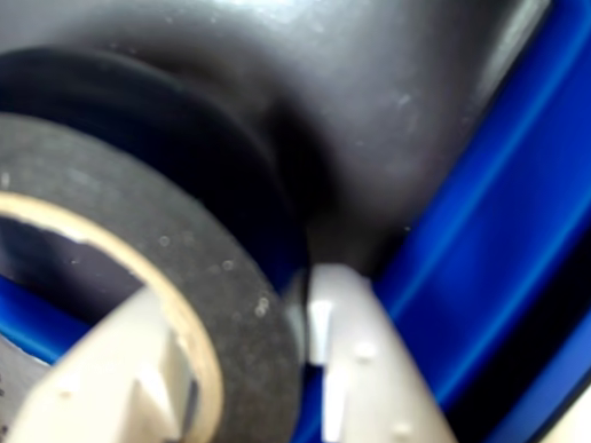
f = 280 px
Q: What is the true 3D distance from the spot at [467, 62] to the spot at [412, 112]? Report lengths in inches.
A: 1.2
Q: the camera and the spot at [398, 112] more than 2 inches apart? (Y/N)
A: Y.
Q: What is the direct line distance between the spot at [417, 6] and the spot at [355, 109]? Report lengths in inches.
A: 1.9
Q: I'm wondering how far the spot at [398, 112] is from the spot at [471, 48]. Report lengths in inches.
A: 1.5
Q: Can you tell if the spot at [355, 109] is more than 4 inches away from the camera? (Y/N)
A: Y.
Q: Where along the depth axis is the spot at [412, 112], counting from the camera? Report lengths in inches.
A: 5.3
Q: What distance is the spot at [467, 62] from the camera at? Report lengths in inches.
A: 5.1
